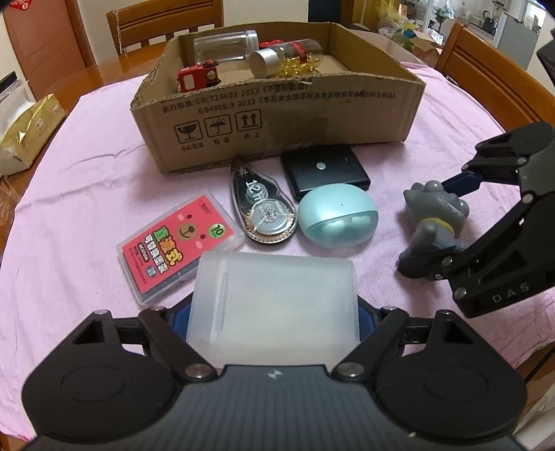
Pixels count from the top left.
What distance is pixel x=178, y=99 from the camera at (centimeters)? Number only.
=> 15.6
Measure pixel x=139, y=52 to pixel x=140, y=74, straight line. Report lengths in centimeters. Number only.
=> 18.5
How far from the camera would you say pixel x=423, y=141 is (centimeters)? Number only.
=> 24.7
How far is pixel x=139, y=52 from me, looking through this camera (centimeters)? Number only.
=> 44.6
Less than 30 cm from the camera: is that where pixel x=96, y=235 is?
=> yes
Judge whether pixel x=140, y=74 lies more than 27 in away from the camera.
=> no
